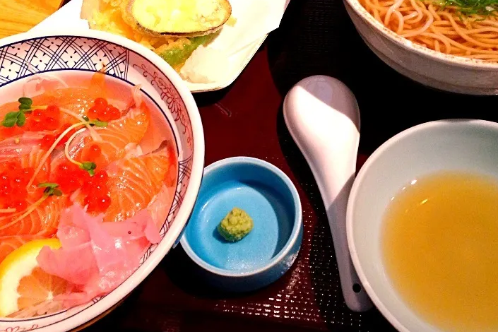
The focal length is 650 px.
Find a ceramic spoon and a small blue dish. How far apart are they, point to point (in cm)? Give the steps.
Ceramic spoon: at (330, 160), depth ≈ 38.4 cm
Small blue dish: at (264, 234), depth ≈ 36.6 cm
Difference across the image ≈ 5.6 cm
Depth difference = 38.4 - 36.6 = 1.8 cm
Total distance = √(difference across the image² + depth difference²) = √(5.6² + 1.8²) = 5.9 cm
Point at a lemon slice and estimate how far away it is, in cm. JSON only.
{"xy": [23, 280], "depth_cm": 32.6}
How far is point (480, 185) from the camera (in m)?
0.377
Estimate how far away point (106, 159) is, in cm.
37.0
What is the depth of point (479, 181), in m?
0.379
